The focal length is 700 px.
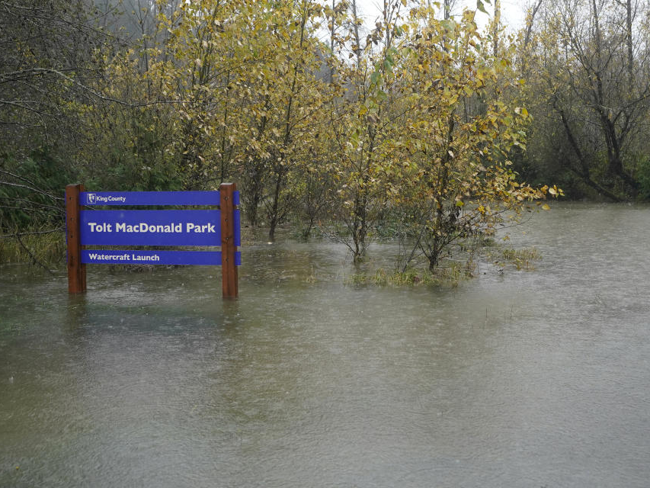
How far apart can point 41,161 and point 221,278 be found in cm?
501

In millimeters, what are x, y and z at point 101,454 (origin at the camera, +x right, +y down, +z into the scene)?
(-1302, 1225, 4086)

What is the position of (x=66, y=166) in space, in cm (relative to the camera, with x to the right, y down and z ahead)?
(-436, -131, 1184)

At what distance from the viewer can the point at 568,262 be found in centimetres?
1241

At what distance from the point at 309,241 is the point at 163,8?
6182 millimetres

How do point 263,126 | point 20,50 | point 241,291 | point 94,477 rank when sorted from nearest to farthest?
point 94,477 < point 20,50 < point 241,291 < point 263,126

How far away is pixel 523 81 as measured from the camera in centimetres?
872

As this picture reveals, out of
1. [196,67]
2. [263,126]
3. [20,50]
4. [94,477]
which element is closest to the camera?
[94,477]

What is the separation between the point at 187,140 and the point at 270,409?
27.3 feet

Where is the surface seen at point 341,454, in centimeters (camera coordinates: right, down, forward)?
(9, 123, 405)

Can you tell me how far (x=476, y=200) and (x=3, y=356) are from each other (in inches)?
281

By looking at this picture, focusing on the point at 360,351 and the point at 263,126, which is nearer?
the point at 360,351

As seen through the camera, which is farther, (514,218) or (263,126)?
(263,126)

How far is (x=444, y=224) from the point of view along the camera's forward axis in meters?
10.7

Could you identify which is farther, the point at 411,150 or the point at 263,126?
the point at 263,126

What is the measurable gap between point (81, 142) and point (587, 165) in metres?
29.4

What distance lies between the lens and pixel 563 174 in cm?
3430

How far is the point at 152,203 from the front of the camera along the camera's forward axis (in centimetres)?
889

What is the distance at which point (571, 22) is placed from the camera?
97.2ft

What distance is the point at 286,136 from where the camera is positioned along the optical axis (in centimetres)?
1478

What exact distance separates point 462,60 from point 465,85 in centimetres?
57

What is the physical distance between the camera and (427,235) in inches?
571

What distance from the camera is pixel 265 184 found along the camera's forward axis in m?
16.8
